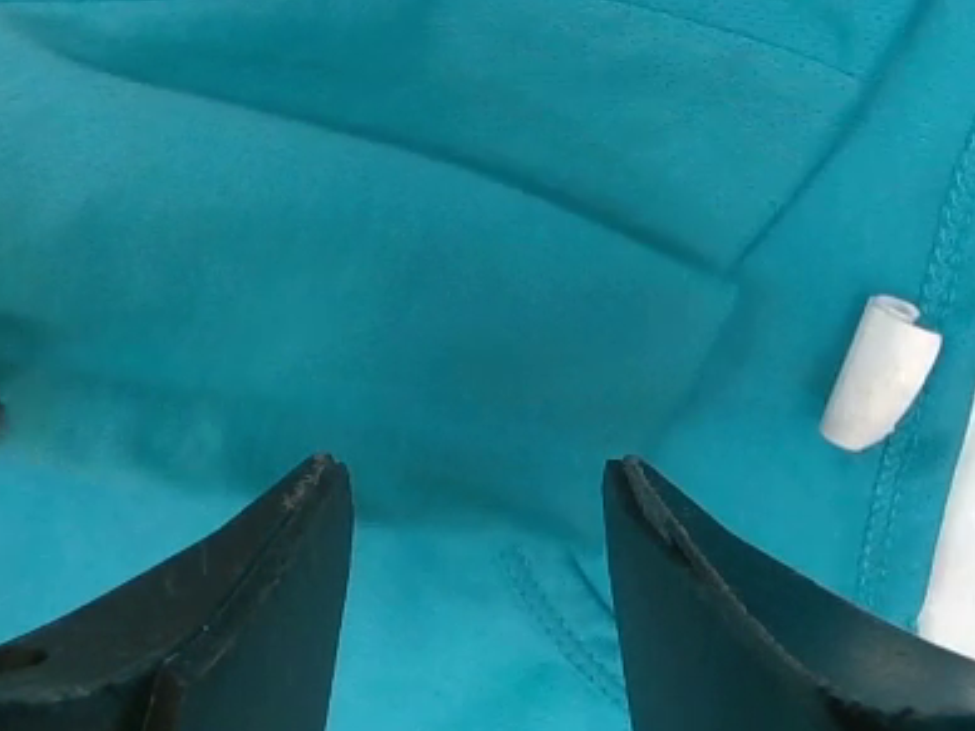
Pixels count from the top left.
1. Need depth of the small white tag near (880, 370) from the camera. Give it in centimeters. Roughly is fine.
Maybe 17 cm.
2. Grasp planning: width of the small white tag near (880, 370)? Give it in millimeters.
Close to 13 mm.
